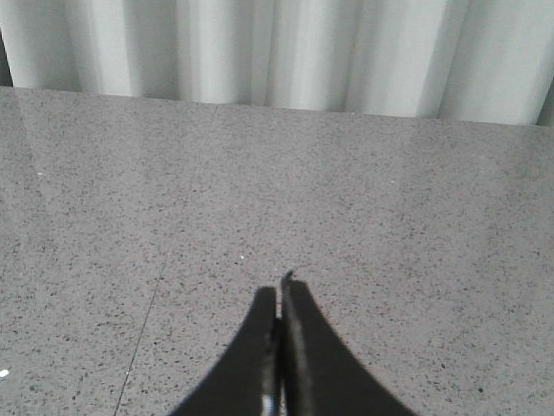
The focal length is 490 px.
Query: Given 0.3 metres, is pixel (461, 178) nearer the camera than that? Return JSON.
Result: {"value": false}
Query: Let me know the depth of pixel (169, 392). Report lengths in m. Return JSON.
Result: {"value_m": 0.325}
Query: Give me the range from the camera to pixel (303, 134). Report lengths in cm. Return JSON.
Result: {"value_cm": 61.6}
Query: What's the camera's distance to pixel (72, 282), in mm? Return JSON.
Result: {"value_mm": 394}
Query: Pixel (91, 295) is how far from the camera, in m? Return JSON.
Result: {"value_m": 0.385}
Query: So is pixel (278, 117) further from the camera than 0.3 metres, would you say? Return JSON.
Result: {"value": true}
